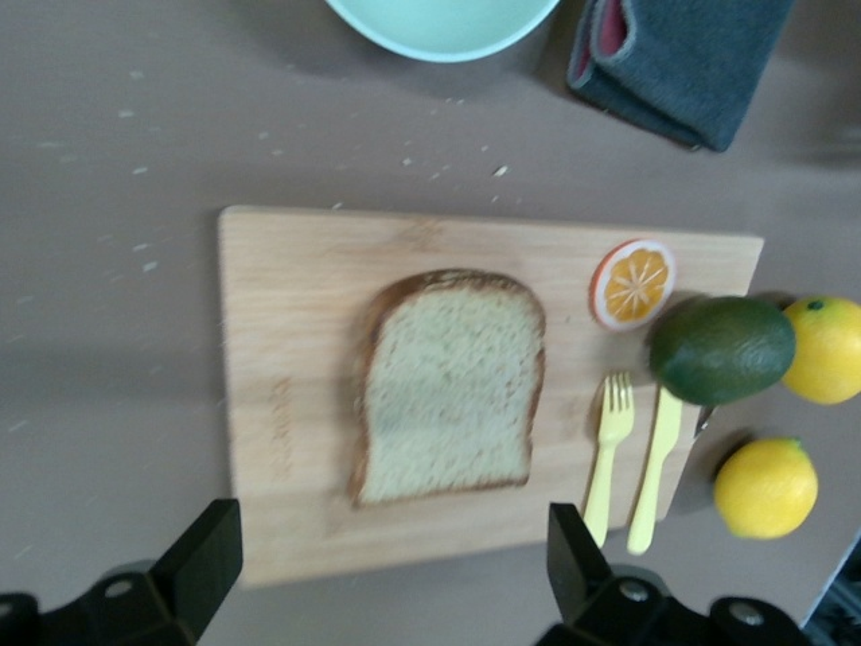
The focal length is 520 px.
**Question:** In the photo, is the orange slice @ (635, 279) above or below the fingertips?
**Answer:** above

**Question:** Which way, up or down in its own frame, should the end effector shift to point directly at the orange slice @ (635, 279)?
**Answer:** up

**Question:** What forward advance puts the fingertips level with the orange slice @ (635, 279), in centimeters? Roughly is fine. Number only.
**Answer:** 16

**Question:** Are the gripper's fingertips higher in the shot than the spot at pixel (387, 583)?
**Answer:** yes

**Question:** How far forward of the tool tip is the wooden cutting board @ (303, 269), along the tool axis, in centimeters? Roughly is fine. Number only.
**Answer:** 10

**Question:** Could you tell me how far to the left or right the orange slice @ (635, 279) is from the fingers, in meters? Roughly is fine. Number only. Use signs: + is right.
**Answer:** 0.13

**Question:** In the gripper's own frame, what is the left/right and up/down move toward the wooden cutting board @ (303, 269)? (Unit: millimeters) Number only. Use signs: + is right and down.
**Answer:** [-53, -76]

